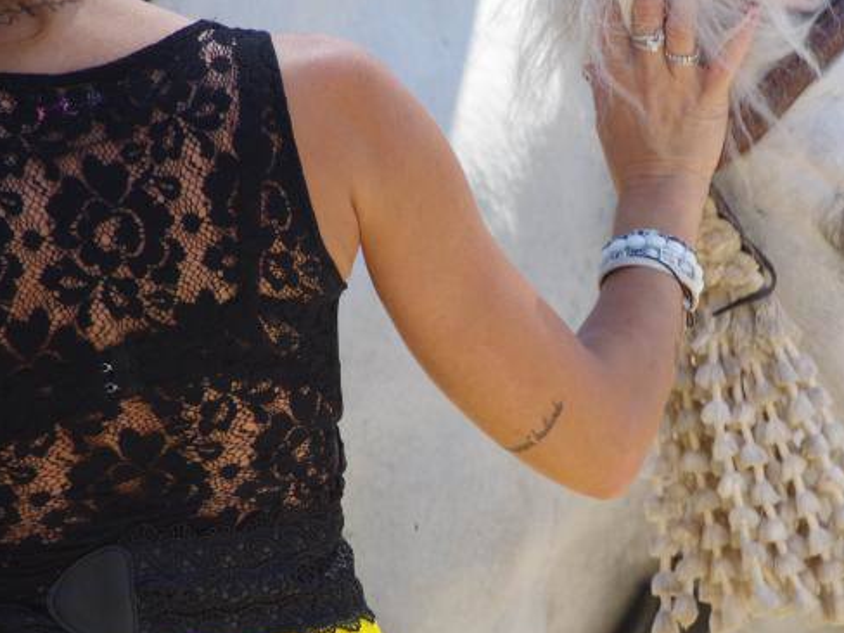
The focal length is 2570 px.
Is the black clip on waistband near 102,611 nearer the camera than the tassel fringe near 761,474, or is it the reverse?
the black clip on waistband
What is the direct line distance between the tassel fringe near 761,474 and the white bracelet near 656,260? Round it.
0.3 metres
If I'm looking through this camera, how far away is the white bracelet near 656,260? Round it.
1.6 metres
